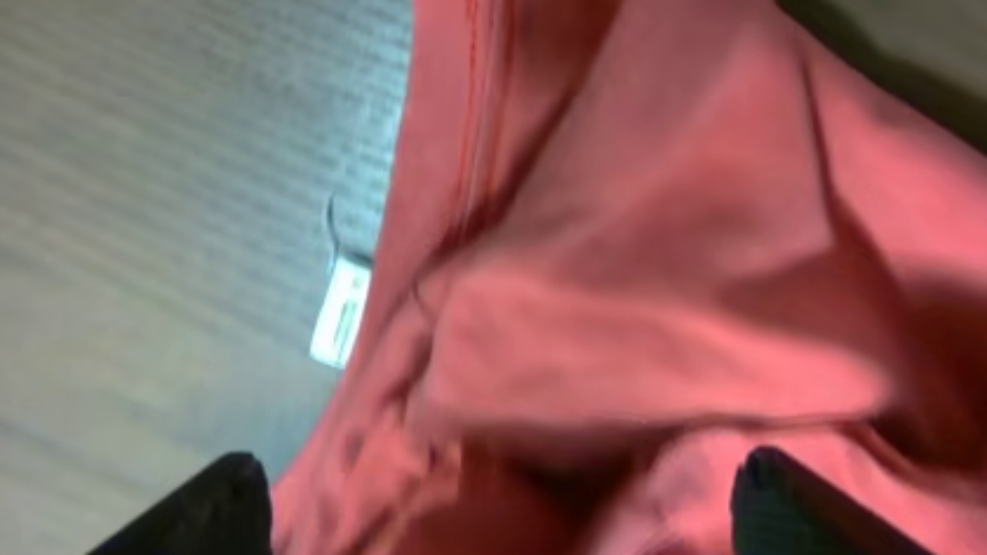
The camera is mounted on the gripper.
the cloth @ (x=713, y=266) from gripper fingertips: 6.4cm
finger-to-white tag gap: 10.4cm
